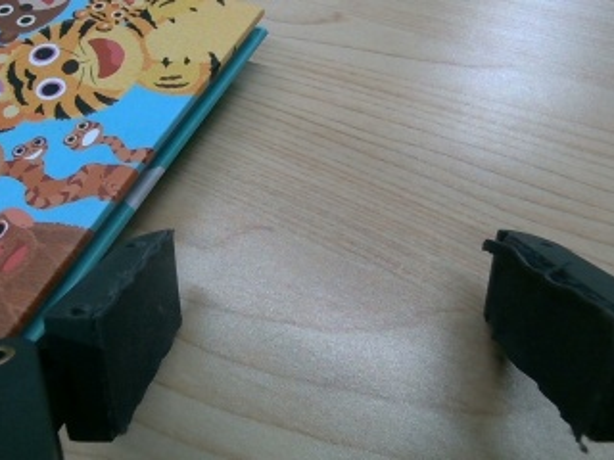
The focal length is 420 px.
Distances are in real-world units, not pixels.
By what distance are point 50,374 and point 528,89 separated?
156 millimetres

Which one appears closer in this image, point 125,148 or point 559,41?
point 125,148

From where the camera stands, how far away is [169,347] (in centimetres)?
9.0

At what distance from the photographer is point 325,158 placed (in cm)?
12.7

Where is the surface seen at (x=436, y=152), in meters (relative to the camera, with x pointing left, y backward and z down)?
(-0.040, -0.128, -0.024)

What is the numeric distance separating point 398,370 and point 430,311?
0.056ft

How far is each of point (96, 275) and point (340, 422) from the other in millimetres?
59

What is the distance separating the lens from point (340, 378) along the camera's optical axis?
96 millimetres

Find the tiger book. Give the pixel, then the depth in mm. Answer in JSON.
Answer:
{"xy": [37, 125], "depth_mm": 104}

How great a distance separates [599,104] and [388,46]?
73 mm

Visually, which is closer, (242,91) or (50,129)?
(50,129)

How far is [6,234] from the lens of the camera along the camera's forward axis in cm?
8.9

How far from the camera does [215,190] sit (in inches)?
4.76

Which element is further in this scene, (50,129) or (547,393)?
(50,129)

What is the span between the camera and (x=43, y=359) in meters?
0.061

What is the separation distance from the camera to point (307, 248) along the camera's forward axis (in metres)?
0.112

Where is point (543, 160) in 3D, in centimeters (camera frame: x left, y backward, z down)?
(-7.2, -12.7, -2.1)

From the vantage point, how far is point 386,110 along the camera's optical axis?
137mm
